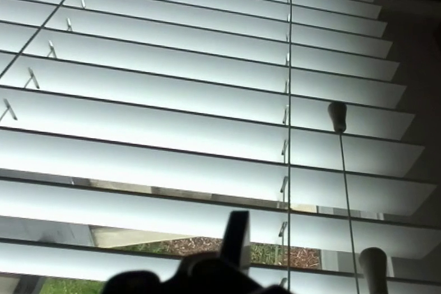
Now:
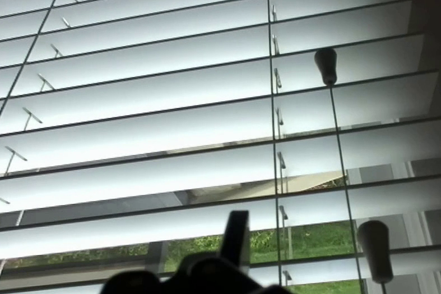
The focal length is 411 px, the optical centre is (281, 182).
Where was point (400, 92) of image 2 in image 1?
[392, 154]
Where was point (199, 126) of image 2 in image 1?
[212, 135]
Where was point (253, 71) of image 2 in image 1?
[268, 102]
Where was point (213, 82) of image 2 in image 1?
[227, 101]
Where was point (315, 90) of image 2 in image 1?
[323, 132]
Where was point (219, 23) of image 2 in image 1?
[238, 53]
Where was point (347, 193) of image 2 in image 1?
[349, 222]
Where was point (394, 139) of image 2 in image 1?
[387, 189]
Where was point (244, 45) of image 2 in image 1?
[259, 78]
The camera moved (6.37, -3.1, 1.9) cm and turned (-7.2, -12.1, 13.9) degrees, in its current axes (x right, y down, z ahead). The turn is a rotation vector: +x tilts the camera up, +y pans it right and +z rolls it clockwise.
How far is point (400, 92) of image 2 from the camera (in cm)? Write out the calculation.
Same point in image 1: (392, 154)
Lens distortion: small
Corrected for the turn = (392, 154) rotated by (7.2, 12.1, -13.9) degrees = (477, 57)
Parallax in x = 477 - 400 = 77 px
Pixels from centre = 477 - 281 = 196 px
Depth = (focal length * move right - pixels from centre * move ahead) / parallax = (411 * 6.37 - 196 * 1.9) / 77 = (2618.07 - 372.4) / 77 = 2245.67 / 77 = 29.2 cm
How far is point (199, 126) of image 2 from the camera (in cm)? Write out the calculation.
Same point in image 1: (212, 135)
Lens distortion: small
Corrected for the turn = (212, 135) rotated by (7.2, 12.1, -13.9) degrees = (283, 91)
Parallax in x = 283 - 199 = 84 px
Pixels from centre = 283 - 281 = 2 px
Depth = (focal length * move right - pixels from centre * move ahead) / parallax = (411 * 6.37 - 2 * 1.9) / 84 = (2618.07 - 3.8) / 84 = 2614.27 / 84 = 31.1 cm
